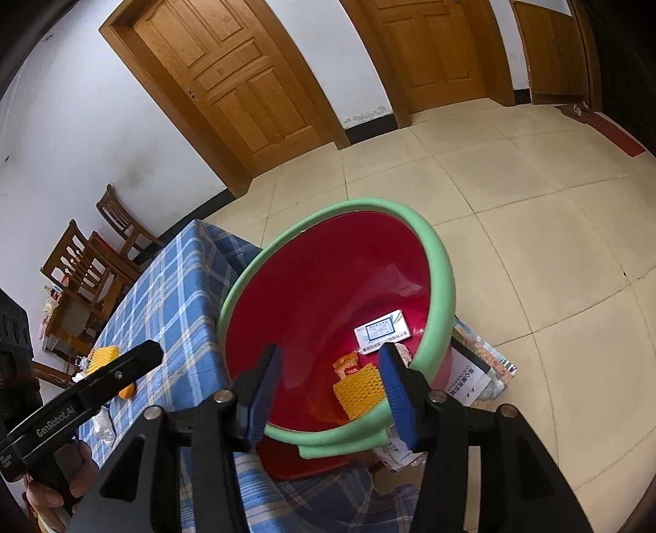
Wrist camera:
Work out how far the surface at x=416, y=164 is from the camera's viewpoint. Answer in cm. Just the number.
111.8

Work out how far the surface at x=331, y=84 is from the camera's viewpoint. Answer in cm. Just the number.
117.2

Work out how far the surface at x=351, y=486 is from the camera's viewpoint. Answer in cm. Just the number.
24.6

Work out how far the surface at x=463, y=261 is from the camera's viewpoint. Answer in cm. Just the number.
73.8

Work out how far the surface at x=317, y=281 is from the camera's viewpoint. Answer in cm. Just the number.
35.4

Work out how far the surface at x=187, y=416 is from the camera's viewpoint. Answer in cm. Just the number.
6.7

